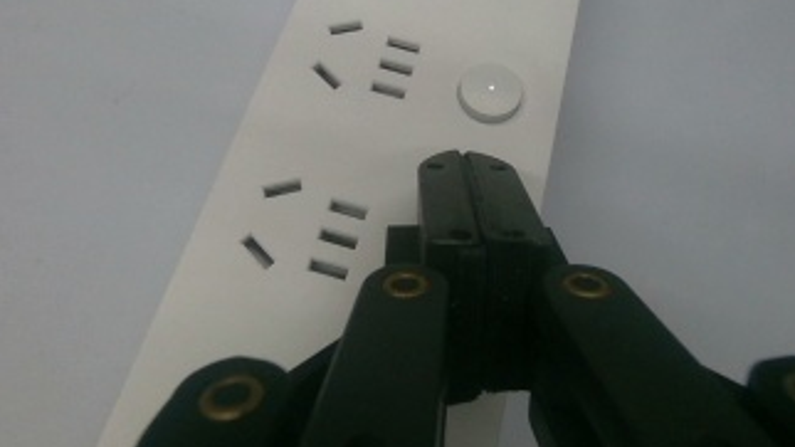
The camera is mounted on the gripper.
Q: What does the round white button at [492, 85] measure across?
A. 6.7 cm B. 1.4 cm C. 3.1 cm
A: B
